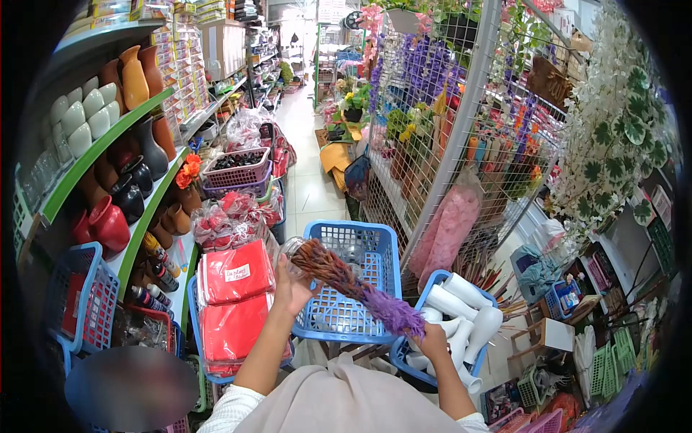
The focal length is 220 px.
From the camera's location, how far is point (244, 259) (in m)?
0.68

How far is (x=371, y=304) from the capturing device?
1.449ft

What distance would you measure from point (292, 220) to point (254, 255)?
1.27 meters

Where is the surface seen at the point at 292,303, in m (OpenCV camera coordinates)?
(-0.117, 0.180, 0.408)

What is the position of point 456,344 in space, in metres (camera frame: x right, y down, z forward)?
(0.327, 0.402, 0.540)

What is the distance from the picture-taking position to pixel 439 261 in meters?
0.80

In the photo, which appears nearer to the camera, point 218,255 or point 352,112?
point 218,255

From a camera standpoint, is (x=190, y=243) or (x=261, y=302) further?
(x=190, y=243)

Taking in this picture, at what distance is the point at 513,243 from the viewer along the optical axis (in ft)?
6.33

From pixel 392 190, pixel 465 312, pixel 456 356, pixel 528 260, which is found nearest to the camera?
pixel 456 356

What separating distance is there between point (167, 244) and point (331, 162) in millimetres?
1695

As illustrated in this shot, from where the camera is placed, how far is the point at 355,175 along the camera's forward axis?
1589 mm

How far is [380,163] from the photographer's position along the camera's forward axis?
4.469 feet

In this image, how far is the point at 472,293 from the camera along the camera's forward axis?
2.205 feet

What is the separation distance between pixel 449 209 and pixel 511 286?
1219 millimetres

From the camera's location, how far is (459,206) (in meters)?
0.66

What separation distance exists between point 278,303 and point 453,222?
1.927ft

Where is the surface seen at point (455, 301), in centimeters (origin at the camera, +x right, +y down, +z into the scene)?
(37.2, 31.0, 68.0)

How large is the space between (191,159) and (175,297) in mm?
677

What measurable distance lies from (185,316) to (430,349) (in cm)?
95.2

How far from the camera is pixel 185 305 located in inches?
28.26

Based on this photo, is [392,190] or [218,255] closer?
[218,255]

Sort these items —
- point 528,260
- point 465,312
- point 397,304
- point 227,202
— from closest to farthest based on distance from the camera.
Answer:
point 397,304 → point 465,312 → point 227,202 → point 528,260
